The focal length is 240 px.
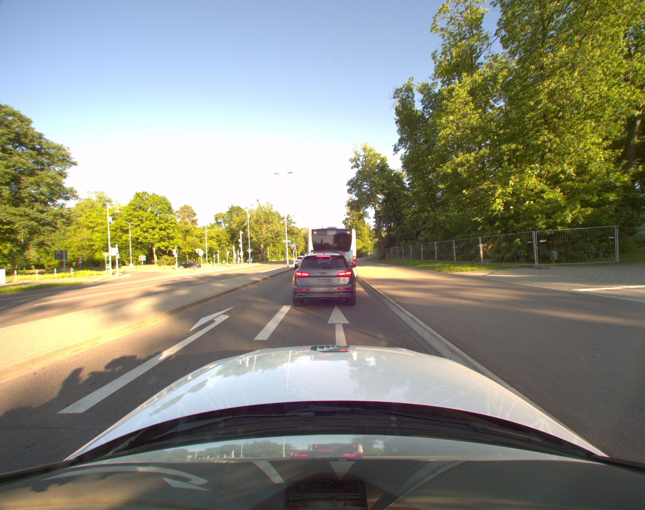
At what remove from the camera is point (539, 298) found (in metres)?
6.07

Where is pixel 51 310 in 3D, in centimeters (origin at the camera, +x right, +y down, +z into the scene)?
(-850, 173, 745)

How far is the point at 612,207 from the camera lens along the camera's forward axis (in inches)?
565

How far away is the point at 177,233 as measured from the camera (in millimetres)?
72631

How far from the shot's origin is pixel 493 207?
1640 centimetres

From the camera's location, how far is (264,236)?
67.8 meters

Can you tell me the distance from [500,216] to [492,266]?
12.8ft

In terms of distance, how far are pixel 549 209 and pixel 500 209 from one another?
2.99 meters

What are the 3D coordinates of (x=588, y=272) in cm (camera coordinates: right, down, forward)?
(1070, 78, 988)

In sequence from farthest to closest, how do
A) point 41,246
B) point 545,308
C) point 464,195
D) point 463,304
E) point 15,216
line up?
1. point 41,246
2. point 15,216
3. point 464,195
4. point 463,304
5. point 545,308

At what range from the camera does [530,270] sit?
12334 millimetres

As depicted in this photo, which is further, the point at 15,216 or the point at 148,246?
the point at 148,246

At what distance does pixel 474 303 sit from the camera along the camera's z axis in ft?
19.6

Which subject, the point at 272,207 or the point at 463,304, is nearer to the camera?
the point at 463,304

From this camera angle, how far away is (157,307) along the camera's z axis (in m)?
6.89

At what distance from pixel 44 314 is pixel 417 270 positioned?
17883 millimetres

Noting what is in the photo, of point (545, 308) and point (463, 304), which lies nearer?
point (545, 308)

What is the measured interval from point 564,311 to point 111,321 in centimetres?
956

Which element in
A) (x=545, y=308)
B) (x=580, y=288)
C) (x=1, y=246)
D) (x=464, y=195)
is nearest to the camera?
(x=545, y=308)

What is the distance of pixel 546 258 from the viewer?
15.3 metres

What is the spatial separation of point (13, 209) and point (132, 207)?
4676cm

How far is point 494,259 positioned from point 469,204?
6.11m

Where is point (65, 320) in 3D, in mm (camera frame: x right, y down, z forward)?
(-5968, 1494, 5497)
